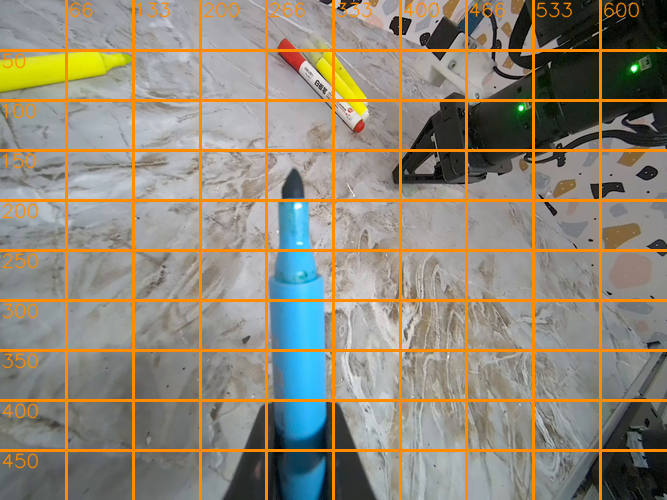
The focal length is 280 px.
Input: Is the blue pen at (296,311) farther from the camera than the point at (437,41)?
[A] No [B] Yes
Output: [A]
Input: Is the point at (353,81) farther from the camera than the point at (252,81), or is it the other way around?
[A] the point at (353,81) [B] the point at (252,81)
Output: [A]
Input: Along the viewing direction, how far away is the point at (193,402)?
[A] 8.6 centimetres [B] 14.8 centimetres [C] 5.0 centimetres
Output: [B]
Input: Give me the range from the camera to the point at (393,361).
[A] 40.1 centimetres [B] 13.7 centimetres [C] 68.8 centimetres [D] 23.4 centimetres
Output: [D]
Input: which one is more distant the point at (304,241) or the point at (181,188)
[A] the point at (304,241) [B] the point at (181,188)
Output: [B]
